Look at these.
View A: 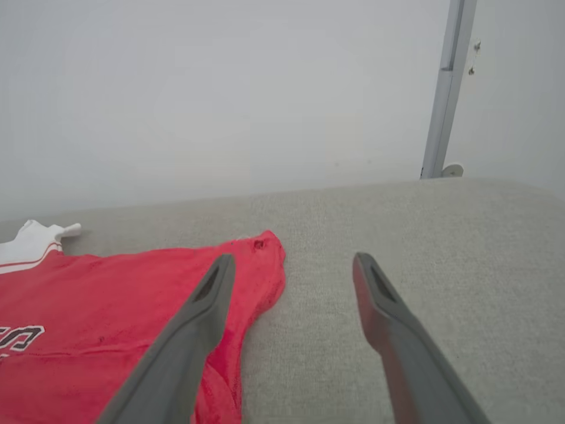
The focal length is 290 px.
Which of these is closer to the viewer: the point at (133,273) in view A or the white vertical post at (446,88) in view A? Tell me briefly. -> Closer: the point at (133,273) in view A
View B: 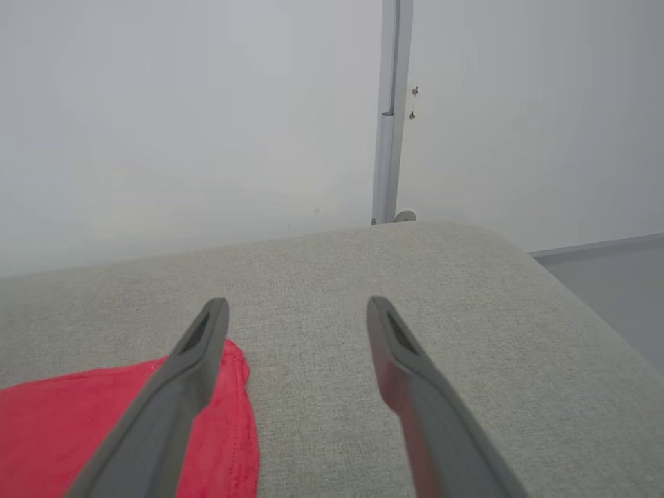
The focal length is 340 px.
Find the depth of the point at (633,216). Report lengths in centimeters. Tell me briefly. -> Estimated at 89.8 centimeters.
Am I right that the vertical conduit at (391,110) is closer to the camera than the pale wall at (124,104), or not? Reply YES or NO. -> NO.
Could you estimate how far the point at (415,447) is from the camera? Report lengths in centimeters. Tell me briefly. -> About 7.2 centimeters from the camera.
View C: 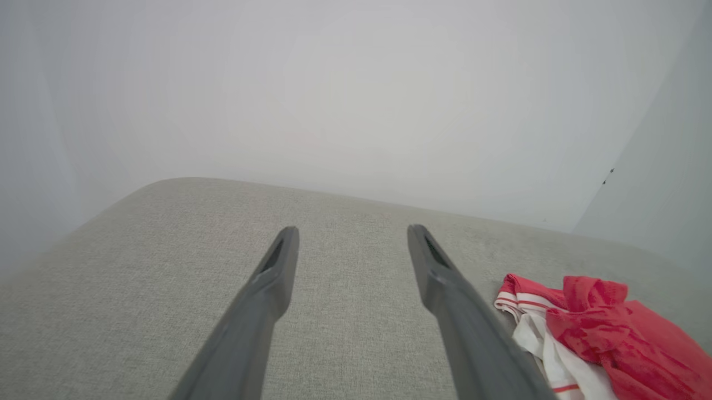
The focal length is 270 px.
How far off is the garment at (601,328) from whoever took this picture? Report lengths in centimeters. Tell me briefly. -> Close to 21.1 centimeters.
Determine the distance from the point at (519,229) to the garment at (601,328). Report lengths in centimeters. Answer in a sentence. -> That's roughly 26.4 centimeters.
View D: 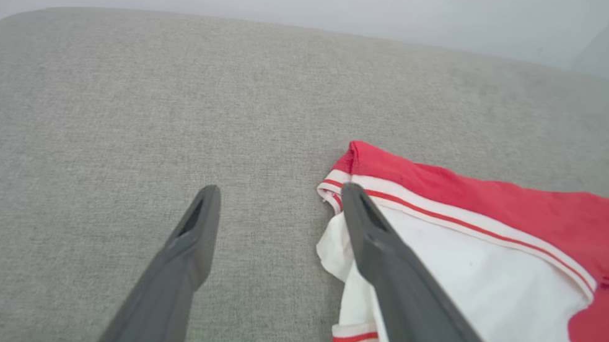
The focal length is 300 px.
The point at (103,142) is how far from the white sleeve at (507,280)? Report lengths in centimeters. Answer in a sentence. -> It's about 28.3 centimeters.
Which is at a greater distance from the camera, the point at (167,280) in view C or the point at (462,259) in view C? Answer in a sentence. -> The point at (462,259) in view C is more distant.
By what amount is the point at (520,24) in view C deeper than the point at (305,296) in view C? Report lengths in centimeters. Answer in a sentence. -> The point at (520,24) in view C is farther by 27.2 centimeters.
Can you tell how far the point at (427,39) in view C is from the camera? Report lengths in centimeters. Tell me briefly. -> 54.2 centimeters from the camera.
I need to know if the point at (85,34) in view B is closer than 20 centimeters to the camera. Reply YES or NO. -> NO.
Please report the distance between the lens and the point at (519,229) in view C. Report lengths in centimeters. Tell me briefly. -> Looks like 45.9 centimeters.
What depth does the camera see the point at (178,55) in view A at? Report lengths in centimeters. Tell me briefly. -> Looks like 46.2 centimeters.
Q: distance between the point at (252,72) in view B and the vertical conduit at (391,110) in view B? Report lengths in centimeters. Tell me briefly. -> Roughly 24.5 centimeters.
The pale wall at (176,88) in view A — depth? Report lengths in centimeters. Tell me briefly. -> Looks like 49.5 centimeters.
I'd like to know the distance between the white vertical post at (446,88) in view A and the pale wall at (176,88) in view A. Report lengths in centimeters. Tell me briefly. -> roughly 47.8 centimeters
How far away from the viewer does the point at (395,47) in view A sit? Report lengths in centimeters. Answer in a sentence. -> It's 45.6 centimeters away.
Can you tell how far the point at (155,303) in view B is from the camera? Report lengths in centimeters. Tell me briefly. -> 33.1 centimeters.
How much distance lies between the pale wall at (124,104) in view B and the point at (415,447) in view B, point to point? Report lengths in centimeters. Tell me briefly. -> Somewhere around 55.2 centimeters.
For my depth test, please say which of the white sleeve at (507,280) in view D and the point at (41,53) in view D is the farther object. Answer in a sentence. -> I think the point at (41,53) in view D.
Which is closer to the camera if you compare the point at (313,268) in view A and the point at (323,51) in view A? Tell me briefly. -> the point at (313,268) in view A
